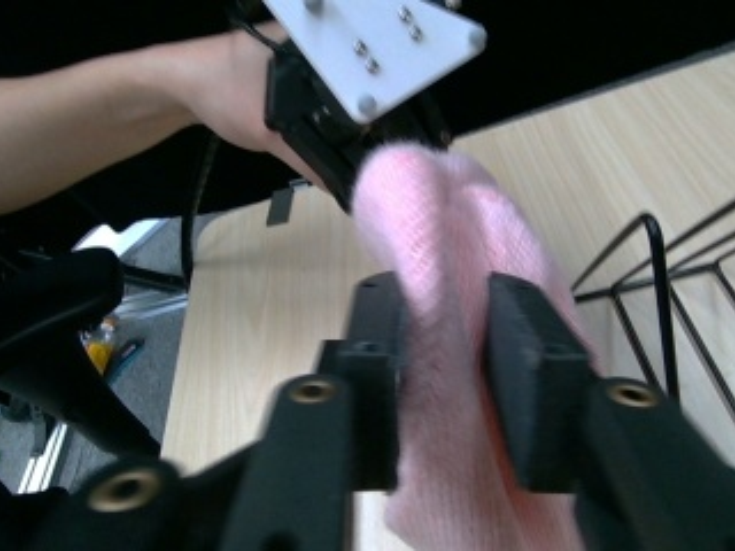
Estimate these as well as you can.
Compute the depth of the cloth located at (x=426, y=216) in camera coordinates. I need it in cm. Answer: It's roughly 12.6 cm from the lens.
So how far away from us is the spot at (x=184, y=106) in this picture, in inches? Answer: Around 11.4 in.
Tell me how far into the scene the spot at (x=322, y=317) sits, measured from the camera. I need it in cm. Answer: Its depth is about 37.8 cm.
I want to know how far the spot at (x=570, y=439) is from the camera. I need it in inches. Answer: Somewhere near 3.0 in.
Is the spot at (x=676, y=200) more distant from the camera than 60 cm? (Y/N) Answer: N.
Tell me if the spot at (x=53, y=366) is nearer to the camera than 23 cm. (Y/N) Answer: N.
